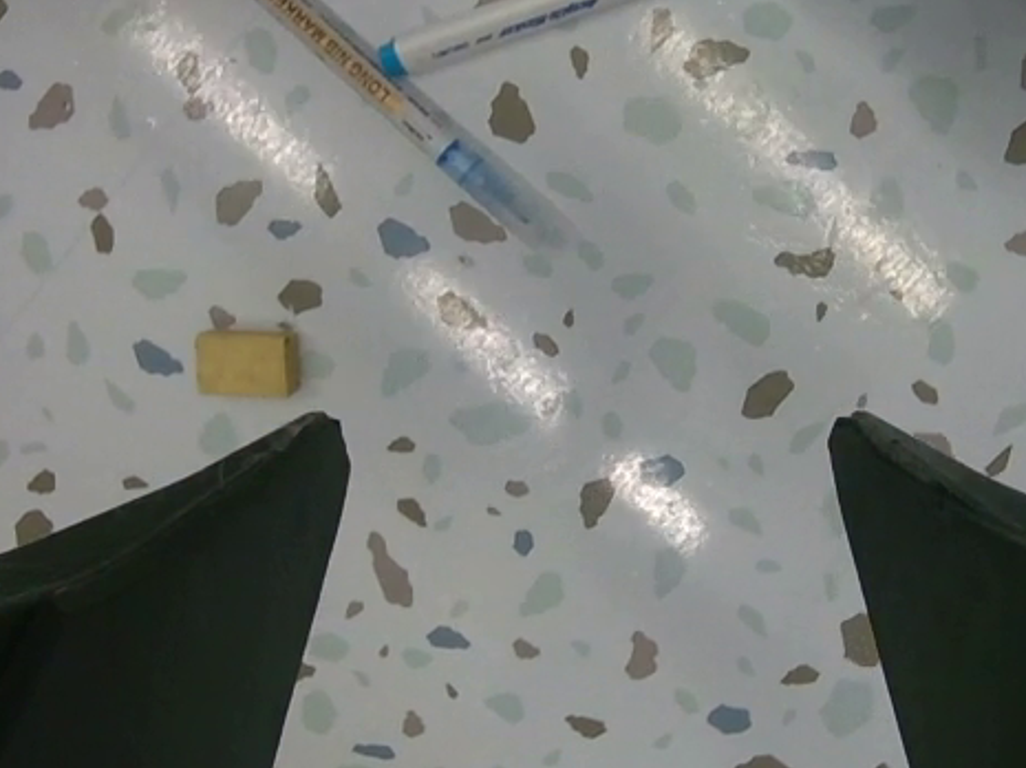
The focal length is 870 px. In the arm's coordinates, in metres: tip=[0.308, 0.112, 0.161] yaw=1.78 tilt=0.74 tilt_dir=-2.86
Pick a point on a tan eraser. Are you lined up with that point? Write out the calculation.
Tan eraser: at (246, 363)
Going straight down, the gripper lands at: (618, 318)
Error right in the picture ≈ -0.128 m
Error up in the picture ≈ -0.016 m
Picture right, in the arm's axes = (cos(yaw), sin(yaw)) = (cos(1.78), sin(1.78)) = (-0.208, 0.978)
Picture up, in the arm's axes = (-sin(yaw), cos(yaw)) = (-0.978, -0.208)
Move = error right × picture right + error up × picture up = -0.128 × (-0.208, 0.978) + (-0.016) × (-0.978, -0.208) = (0.042, -0.122) m
Target = tip + move = (0.308, 0.112) + (0.042, -0.122) = (0.350, -0.010) m
Length of the move = √(0.042² + (-0.122)²) = 0.129 m
Lined up (within 0.02 m)? 0.129 ≥ 0.02, so no
